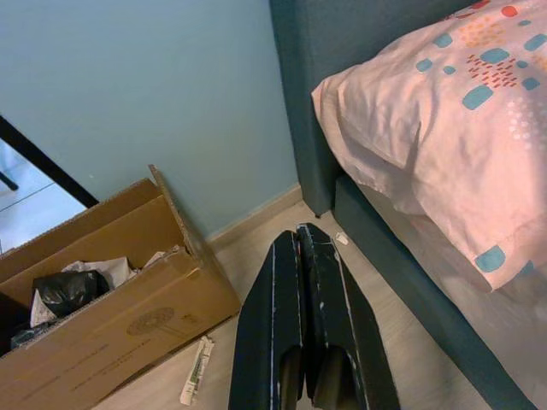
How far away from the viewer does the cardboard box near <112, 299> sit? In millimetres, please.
514 millimetres

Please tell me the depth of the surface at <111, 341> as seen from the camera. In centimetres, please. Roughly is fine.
63 centimetres

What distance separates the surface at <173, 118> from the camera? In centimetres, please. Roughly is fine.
61 centimetres

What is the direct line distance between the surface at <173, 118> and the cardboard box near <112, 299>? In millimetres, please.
309 millimetres

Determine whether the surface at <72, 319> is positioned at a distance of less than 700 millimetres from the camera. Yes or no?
yes

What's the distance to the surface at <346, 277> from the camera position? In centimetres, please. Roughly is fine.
8 centimetres

